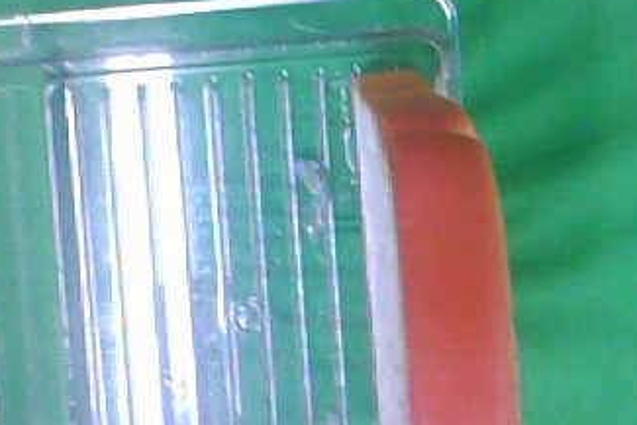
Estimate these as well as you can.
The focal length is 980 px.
What's the fingertip-to-target distance if the target is the slice @ (447, 375), in meters?
Answer:
~0.048 meters.
